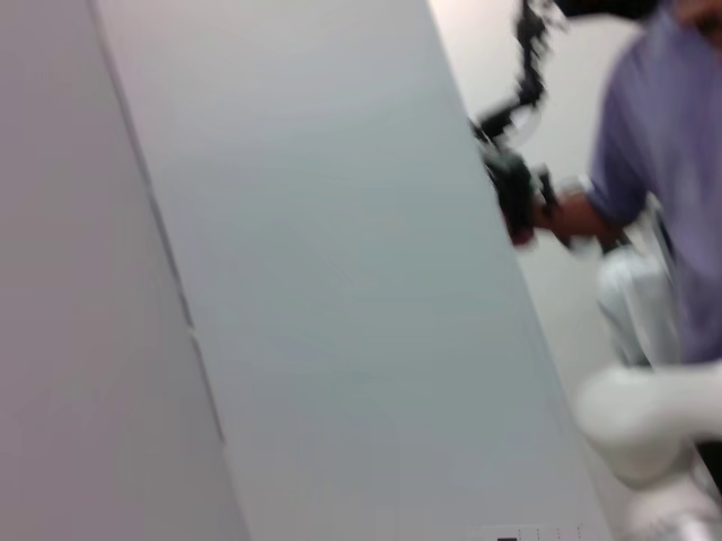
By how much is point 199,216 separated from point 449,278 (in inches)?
12.13

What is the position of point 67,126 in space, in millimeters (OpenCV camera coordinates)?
(-309, -158, 750)

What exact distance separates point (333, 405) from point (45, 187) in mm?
389

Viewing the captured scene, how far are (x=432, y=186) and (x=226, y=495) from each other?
43.6 cm

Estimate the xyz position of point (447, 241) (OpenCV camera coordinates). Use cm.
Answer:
(10.8, -3.6, 78.9)

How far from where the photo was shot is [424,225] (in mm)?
792

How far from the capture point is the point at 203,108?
2.696 feet

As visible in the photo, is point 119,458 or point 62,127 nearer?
point 119,458

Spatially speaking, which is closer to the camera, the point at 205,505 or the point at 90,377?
the point at 90,377

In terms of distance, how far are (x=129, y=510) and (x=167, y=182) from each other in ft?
1.254

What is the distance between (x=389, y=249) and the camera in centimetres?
79.7

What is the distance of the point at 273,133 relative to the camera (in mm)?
811

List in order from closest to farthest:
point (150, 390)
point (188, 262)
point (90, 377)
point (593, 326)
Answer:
point (90, 377), point (150, 390), point (188, 262), point (593, 326)

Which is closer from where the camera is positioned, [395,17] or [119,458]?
[119,458]

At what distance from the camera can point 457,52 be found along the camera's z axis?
7.729 ft

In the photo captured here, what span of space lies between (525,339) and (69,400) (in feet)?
1.560

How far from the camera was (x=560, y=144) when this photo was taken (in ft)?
6.717

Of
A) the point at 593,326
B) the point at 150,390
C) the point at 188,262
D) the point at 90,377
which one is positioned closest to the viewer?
the point at 90,377

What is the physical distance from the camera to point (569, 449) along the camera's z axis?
30.28 inches

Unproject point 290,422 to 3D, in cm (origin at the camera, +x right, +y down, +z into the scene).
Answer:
(-7.5, 17.7, 81.6)

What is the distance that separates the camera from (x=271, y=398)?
820 millimetres

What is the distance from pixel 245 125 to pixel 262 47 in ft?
0.301

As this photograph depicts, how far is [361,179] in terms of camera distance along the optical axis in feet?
2.624
